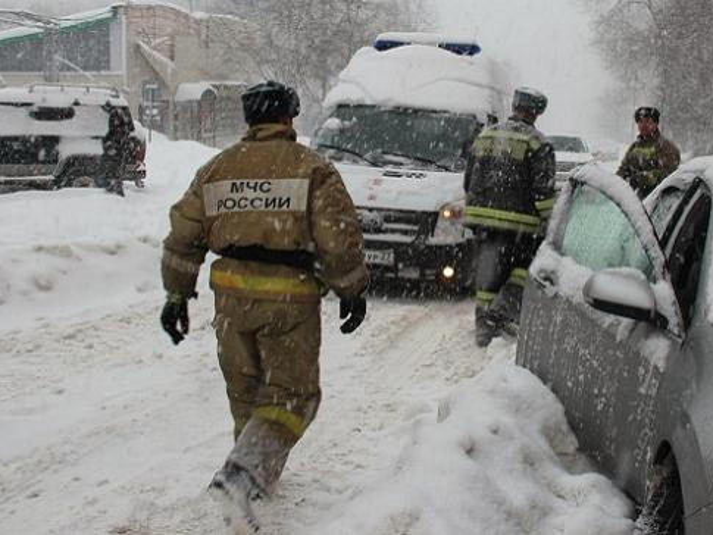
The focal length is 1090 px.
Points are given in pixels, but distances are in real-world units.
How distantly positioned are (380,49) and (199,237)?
346 inches

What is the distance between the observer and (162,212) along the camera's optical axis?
50.4ft

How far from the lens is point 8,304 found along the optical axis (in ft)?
29.8

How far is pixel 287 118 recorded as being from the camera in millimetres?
4448

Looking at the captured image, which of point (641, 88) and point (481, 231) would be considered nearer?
point (481, 231)

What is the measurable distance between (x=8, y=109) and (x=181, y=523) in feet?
52.7

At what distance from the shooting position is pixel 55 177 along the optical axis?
1920 centimetres

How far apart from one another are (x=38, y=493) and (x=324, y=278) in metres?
1.66

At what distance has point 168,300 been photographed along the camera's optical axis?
4513mm

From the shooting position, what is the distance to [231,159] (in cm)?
432

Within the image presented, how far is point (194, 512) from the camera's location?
4.48 metres

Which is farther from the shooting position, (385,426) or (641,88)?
(641,88)

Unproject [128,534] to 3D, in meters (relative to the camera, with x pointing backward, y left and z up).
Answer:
(-4.28, 0.88, -1.04)

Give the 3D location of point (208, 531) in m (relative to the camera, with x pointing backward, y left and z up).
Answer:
(-4.29, 0.58, -1.03)

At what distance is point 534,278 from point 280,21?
155ft

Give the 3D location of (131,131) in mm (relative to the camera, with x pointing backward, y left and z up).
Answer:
(-19968, 4066, 2461)

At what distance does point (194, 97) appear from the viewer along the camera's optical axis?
170 feet

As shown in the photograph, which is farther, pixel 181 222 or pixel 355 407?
pixel 355 407

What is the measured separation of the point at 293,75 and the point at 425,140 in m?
42.9

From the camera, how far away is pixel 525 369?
5.36m

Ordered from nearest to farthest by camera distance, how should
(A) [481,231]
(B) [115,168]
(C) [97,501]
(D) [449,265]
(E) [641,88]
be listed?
(C) [97,501]
(A) [481,231]
(D) [449,265]
(B) [115,168]
(E) [641,88]

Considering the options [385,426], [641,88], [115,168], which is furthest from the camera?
[641,88]

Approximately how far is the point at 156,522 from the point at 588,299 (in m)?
1.94
